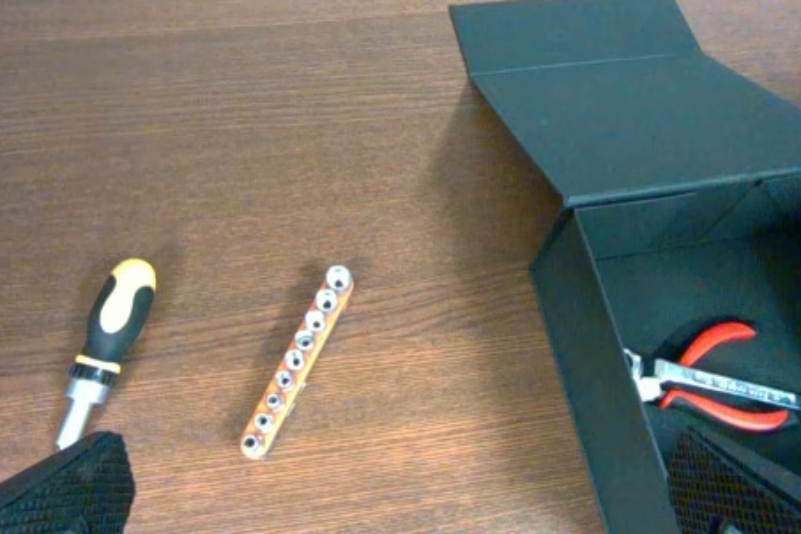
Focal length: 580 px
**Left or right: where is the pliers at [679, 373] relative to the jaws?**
Right

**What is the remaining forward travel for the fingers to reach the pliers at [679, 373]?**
0.206 meters

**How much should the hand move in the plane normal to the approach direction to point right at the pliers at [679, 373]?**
Right 0.165 meters and down 0.141 meters

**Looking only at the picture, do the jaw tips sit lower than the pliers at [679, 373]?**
Yes

